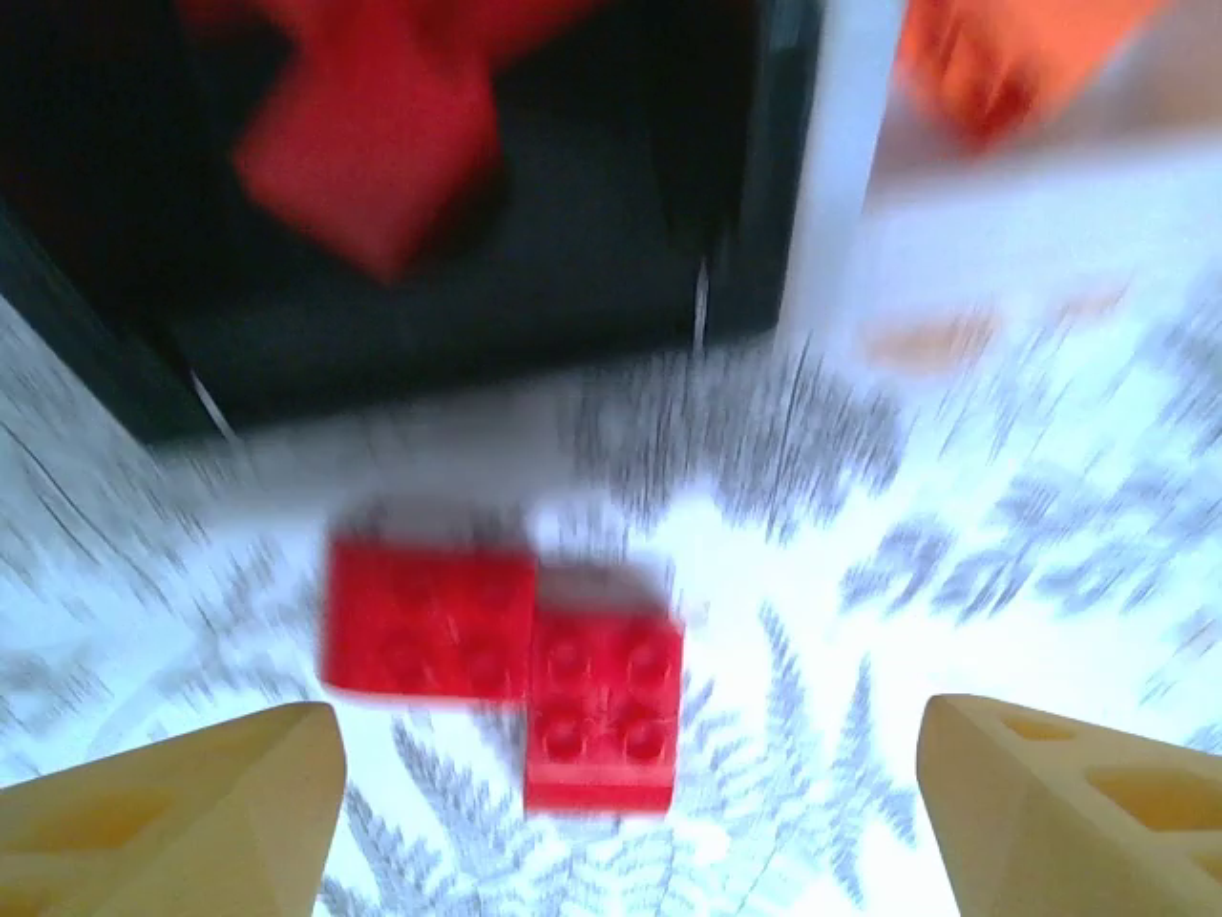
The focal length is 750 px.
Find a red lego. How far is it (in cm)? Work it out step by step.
Location: (604, 669)
Endpoints: (597, 810), (608, 616)
Size in pixels = sqrt((608 - 597)^2 + (810 - 616)^2) = 194 px
Real size ≈ 4.1 cm
Distance = focal length * real size / size in pixels = 750 * 4.1 / 194 = 15.9 cm
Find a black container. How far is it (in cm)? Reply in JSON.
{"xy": [155, 256], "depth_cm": 13.0}
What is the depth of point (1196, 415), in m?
0.184
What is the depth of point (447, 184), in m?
0.140
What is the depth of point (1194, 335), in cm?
18.4
